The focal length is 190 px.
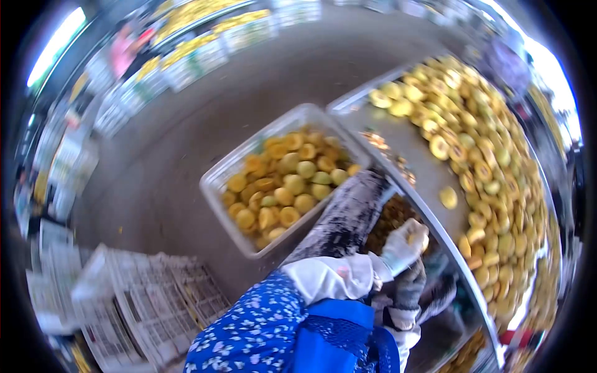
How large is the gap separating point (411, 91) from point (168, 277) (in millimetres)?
1016

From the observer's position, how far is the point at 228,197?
2.181 feet

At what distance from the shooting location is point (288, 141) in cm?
68.0

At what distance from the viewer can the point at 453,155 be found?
416mm

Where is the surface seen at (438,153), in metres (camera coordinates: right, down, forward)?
(0.422, -0.118, 0.443)

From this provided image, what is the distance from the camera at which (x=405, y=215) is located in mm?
672

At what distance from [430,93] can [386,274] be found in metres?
0.606

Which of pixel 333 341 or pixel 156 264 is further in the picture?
pixel 156 264

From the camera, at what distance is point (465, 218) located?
405 mm

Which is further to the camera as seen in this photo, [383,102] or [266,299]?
[383,102]

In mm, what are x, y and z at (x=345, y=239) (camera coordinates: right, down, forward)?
(116, 110, 440)

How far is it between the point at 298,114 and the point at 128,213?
3.823ft

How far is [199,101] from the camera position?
112.0 centimetres

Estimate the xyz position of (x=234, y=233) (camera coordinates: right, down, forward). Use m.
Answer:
(-0.188, 0.121, 0.551)

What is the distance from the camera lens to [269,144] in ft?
2.311

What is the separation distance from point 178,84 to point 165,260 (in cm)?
132.2

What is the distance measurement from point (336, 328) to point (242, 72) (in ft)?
5.208

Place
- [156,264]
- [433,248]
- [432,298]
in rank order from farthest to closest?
1. [433,248]
2. [156,264]
3. [432,298]

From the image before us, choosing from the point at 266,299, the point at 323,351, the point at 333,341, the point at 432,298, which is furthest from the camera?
the point at 432,298

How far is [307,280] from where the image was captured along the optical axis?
11.67 inches

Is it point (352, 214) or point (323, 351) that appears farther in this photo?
point (352, 214)

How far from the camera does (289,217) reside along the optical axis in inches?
24.45

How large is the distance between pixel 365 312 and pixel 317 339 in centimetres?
10.8
